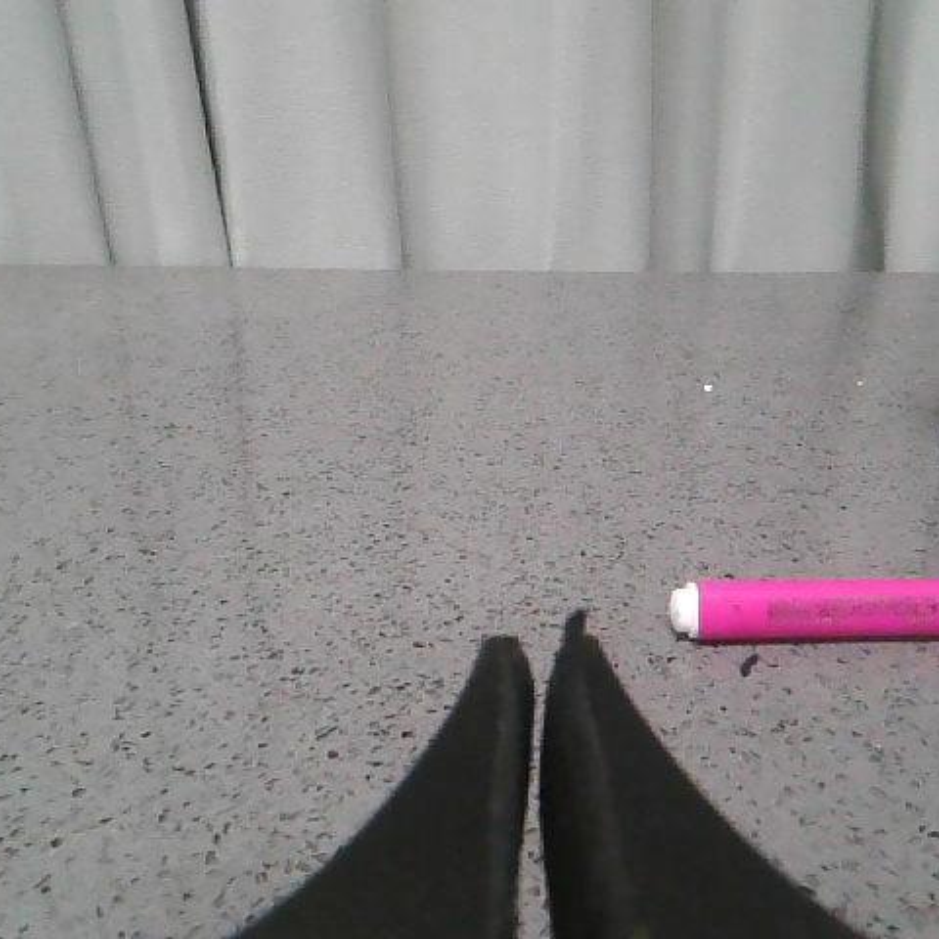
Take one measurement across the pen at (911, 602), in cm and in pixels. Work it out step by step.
Real size ≈ 1.6 cm
Edges: (911, 580), (911, 639)
Size in the image = 639 − 580 = 59 px
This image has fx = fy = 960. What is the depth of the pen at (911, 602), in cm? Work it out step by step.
Distance from the camera = focal length × real size ÷ size in the image = 960 × 1.6 ÷ 59 = 26.0 cm
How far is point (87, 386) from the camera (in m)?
0.426
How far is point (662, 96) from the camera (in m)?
0.599
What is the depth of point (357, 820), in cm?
20.6
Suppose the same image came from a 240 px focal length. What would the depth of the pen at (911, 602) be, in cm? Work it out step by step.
Distance from the camera = focal length × real size ÷ size in the image = 240 × 1.6 ÷ 59 = 6.5 cm
